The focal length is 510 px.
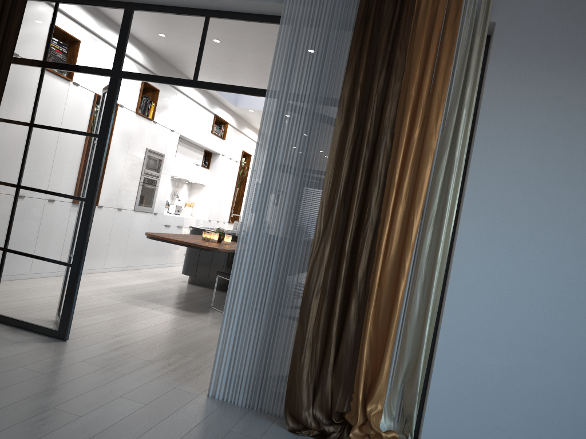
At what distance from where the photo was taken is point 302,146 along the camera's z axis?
3.35m

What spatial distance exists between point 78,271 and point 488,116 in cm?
315

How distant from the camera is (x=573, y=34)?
306 centimetres

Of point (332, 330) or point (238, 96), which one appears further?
point (238, 96)

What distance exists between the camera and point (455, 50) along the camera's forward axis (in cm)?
316

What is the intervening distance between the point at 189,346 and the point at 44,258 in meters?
1.41

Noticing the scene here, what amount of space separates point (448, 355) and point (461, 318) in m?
0.24

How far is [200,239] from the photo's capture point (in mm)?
6656

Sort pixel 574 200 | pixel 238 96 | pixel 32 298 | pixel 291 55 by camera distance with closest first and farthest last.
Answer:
pixel 574 200 → pixel 291 55 → pixel 32 298 → pixel 238 96

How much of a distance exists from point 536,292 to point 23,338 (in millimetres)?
3582

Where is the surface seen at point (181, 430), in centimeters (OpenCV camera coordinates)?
(-61, 123, 277)

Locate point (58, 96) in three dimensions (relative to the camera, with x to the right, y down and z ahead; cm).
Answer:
(-190, -89, 411)

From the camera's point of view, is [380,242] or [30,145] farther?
[30,145]

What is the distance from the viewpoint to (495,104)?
123 inches

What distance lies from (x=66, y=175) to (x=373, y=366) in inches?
109

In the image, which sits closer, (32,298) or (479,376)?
(479,376)

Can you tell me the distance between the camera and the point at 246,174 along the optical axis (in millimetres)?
12627

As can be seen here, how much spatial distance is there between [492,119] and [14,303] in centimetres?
381

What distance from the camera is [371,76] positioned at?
3219mm

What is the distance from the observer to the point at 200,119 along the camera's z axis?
377 inches

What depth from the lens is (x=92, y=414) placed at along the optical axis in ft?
9.06

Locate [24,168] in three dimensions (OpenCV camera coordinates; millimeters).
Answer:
(-2184, -309, 4132)

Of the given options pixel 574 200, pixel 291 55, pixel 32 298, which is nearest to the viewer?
pixel 574 200
